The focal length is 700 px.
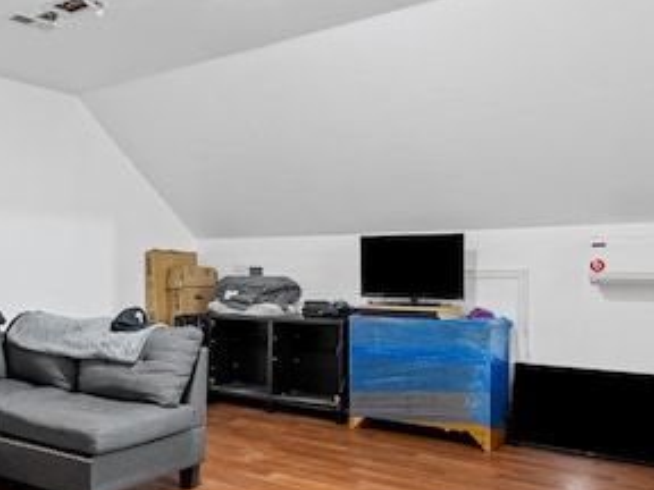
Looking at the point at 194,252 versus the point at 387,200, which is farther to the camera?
the point at 194,252

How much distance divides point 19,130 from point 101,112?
79 cm

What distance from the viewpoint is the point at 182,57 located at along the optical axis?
4677mm

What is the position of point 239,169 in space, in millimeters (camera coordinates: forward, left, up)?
(5656, 728, 615)

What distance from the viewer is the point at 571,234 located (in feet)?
17.0

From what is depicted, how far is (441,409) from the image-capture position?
4988mm

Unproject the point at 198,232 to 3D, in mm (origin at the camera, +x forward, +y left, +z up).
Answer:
(6616, 1248, 120)

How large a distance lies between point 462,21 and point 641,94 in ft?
3.34

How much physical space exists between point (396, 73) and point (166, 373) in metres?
2.30

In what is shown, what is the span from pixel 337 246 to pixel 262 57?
6.33ft

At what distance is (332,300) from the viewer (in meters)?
5.87

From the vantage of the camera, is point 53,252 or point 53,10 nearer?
point 53,10

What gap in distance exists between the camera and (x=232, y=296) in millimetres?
5947

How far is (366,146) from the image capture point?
508 centimetres

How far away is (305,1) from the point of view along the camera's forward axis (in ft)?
12.5

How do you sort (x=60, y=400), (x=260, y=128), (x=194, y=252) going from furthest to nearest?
(x=194, y=252) > (x=260, y=128) > (x=60, y=400)

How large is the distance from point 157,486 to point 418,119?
281cm

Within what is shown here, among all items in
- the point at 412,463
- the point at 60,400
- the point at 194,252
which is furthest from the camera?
the point at 194,252

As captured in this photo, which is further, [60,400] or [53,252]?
[53,252]

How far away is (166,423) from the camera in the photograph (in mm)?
3336

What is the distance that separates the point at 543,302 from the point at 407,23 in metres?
2.21

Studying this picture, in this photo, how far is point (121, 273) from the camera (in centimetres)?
580

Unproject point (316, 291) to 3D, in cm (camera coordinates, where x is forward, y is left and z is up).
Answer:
(611, 12, -41)
